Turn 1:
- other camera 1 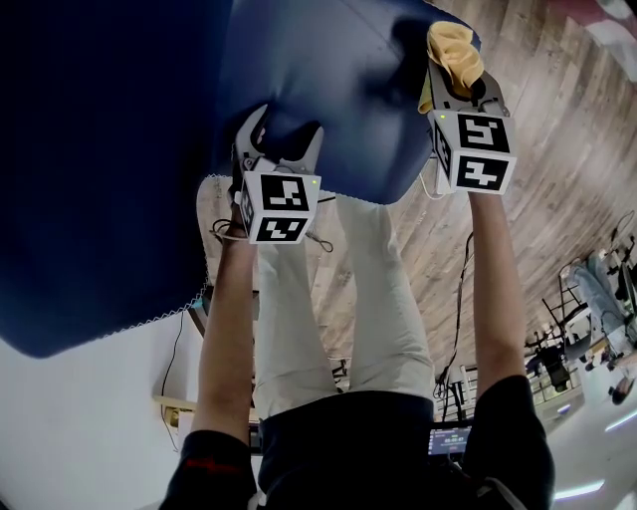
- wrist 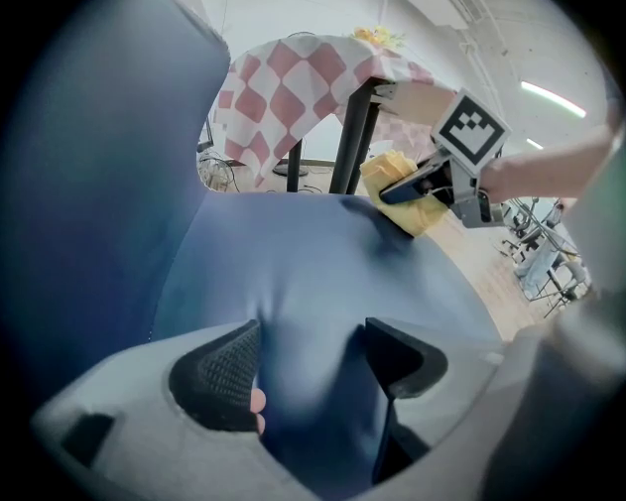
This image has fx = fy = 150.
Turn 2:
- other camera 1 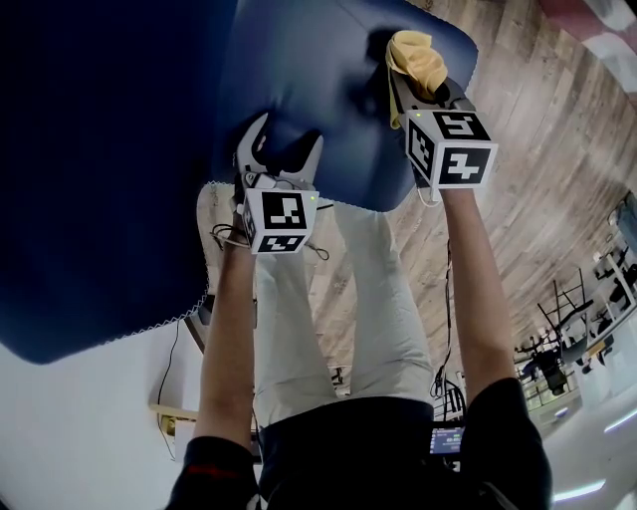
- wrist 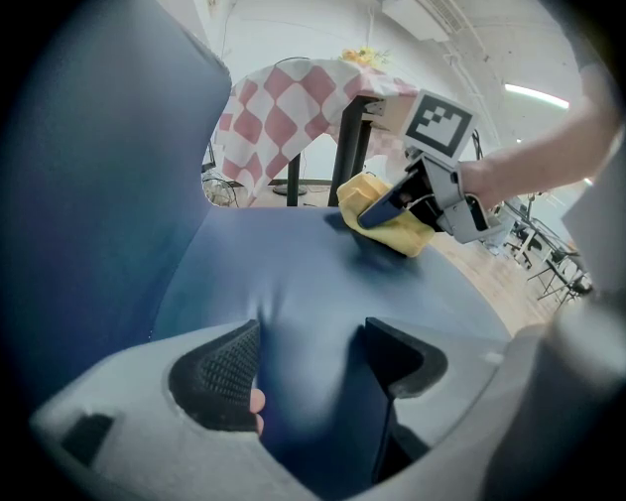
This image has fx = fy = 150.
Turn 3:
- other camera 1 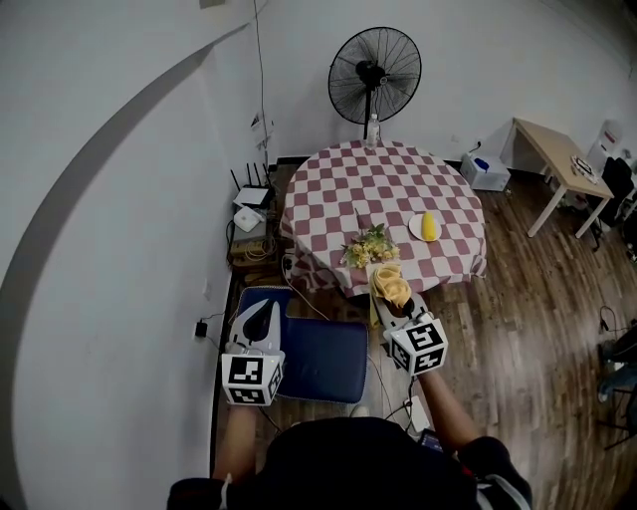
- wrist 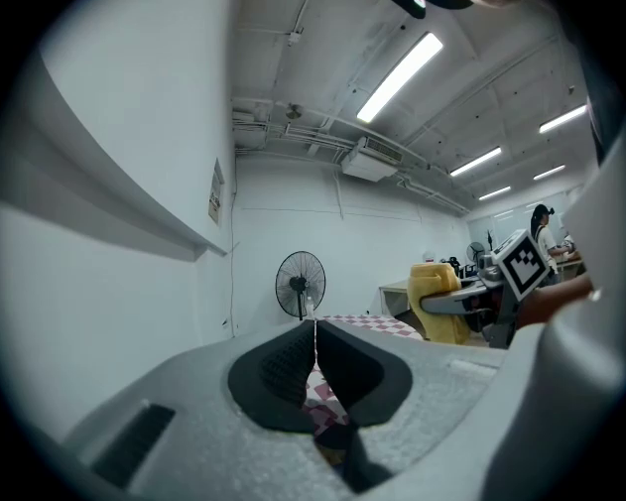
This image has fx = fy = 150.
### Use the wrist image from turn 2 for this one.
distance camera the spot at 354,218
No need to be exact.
222 mm

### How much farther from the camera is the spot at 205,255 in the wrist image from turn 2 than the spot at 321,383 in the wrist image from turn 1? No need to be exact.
67 mm

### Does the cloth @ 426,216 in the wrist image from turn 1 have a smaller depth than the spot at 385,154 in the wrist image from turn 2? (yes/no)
yes

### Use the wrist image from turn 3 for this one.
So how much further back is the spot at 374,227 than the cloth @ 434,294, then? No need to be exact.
2581 mm

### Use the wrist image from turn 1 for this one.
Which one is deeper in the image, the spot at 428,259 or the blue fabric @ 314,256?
the spot at 428,259

